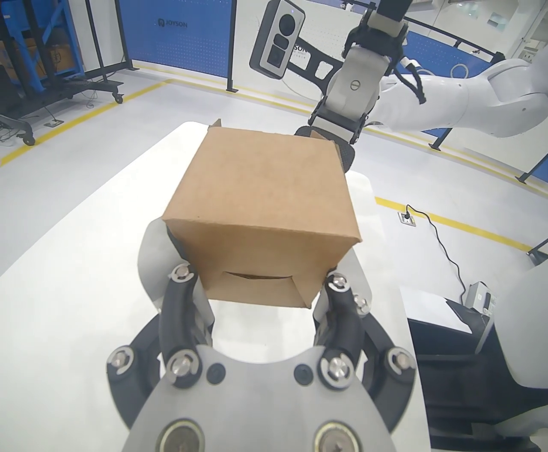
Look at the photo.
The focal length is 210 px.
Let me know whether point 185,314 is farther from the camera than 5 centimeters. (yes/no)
yes
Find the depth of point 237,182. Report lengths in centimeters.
10.2 centimeters
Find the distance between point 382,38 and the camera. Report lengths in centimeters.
15.4 centimeters
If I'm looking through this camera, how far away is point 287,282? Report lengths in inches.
4.6 inches
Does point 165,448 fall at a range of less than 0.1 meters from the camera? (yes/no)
yes
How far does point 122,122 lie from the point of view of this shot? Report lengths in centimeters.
175.6 centimeters
